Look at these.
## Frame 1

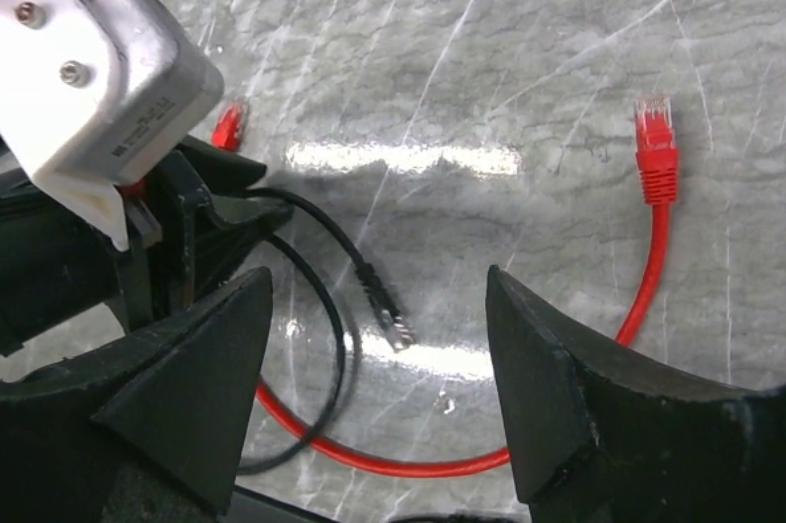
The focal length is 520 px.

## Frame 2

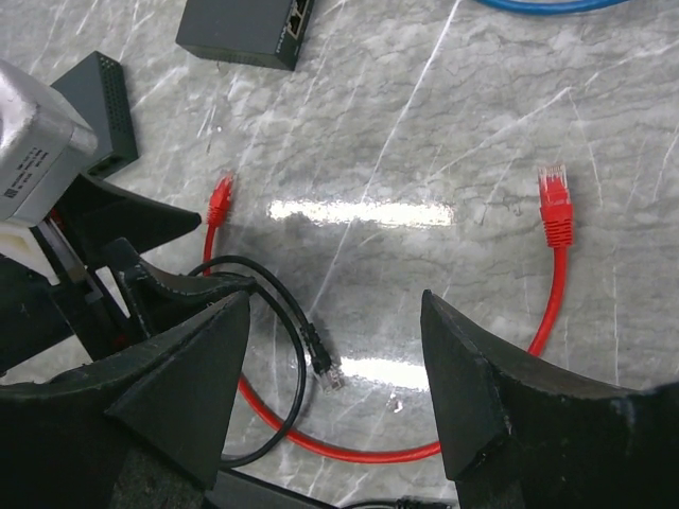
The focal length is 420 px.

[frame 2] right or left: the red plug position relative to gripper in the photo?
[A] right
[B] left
A

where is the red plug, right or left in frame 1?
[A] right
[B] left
A

